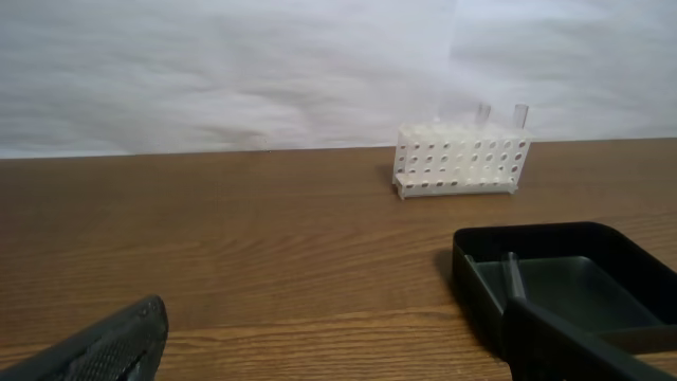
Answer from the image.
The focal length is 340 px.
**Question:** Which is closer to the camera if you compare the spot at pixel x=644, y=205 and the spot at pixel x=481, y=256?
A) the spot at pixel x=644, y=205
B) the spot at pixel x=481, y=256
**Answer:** B)

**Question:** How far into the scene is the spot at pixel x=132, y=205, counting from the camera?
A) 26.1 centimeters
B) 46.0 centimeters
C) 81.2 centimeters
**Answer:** B)

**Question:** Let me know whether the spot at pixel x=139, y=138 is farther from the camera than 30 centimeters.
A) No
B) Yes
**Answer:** B)

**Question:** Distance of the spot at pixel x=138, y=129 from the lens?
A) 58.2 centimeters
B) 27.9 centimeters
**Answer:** A)

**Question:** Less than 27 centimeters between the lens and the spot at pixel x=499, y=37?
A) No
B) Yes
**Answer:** A)

